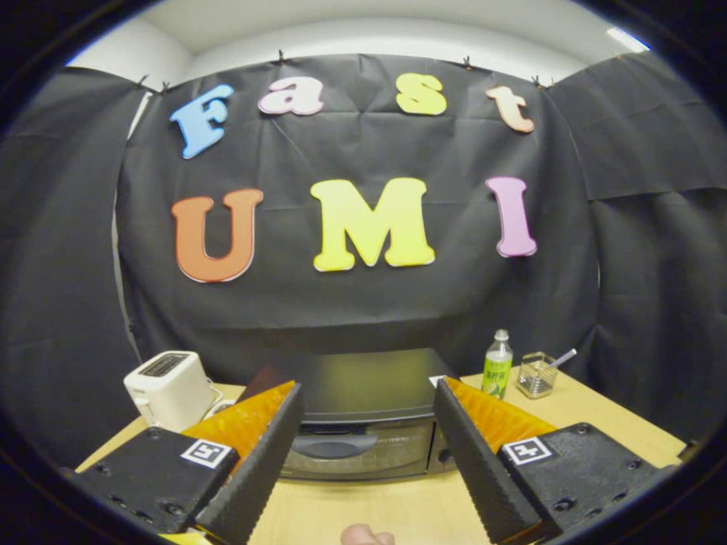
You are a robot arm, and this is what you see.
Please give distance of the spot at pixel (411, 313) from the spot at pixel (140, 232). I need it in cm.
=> 88.6 cm
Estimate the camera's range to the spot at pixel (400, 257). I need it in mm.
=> 744 mm
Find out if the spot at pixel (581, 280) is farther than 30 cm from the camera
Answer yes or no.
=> Yes
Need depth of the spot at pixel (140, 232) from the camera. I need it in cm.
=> 65.7 cm
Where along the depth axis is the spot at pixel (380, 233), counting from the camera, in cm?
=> 75.1 cm
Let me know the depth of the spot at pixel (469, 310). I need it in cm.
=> 73.6 cm
